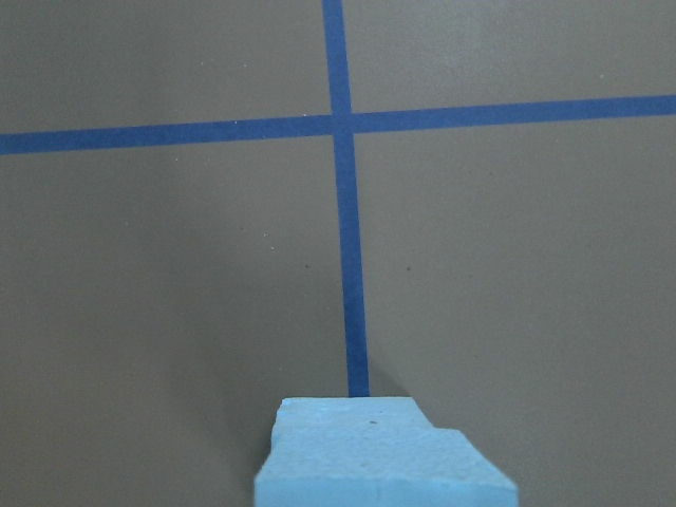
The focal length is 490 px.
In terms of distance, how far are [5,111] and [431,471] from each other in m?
0.25

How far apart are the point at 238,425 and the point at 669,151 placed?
0.826 feet

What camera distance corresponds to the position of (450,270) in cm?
24.0

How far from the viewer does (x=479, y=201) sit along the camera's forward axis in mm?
242

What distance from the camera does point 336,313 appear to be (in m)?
0.24

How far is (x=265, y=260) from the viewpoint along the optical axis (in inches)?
9.38

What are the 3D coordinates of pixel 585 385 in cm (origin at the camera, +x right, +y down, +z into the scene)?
(12.0, 6.3, 23.8)

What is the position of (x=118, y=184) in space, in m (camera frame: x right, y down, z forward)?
(-0.107, -0.035, 0.239)

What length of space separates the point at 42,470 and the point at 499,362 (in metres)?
0.22

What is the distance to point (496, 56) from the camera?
245 mm

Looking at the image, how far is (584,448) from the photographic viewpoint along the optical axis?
23.6cm

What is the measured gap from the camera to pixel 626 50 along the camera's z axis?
247 millimetres

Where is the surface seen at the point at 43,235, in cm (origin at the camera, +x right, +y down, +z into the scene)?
(-14.2, -1.0, 23.7)

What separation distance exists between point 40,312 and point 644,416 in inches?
11.67

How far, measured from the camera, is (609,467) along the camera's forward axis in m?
0.24

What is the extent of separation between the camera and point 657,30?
24.8 cm

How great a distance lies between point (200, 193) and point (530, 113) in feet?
0.55
